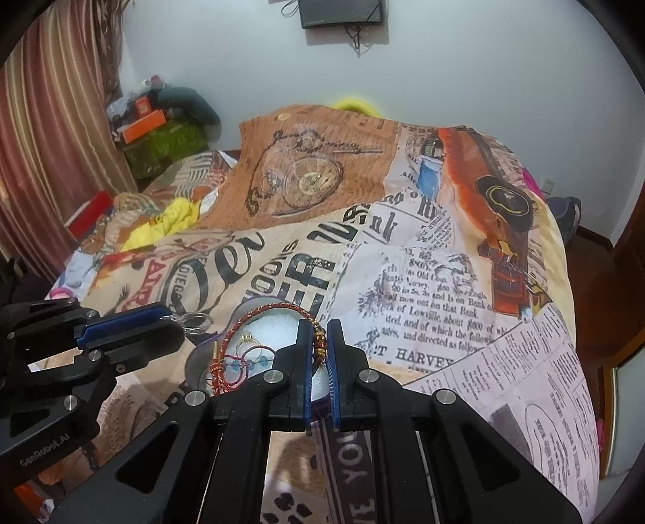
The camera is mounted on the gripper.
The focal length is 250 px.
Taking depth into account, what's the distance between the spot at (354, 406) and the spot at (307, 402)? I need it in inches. 0.6 in.
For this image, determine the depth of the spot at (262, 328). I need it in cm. 18.3 cm.
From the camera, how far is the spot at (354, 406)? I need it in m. 0.069 m.
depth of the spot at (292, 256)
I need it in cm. 23.9 cm.
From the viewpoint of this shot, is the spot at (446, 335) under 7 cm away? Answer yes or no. No.
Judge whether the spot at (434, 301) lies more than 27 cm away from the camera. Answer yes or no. No.
